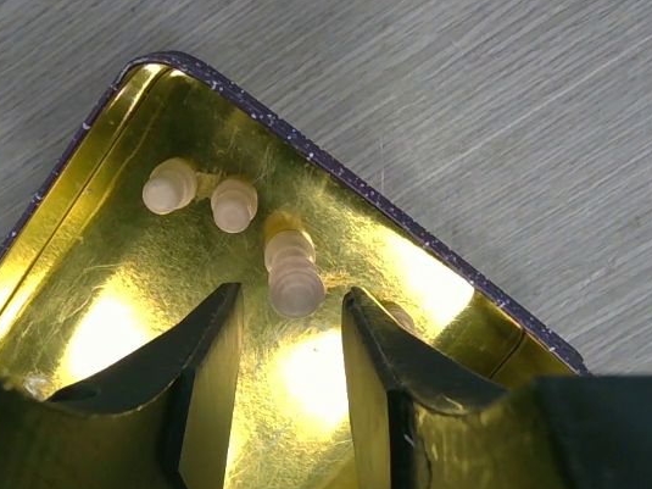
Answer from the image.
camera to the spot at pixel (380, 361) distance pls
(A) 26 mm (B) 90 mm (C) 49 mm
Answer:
B
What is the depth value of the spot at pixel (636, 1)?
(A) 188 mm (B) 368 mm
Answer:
A
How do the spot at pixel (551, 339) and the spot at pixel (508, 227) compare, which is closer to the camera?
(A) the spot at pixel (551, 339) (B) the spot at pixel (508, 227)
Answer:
A
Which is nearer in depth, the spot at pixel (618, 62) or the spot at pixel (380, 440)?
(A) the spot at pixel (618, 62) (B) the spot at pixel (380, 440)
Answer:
B
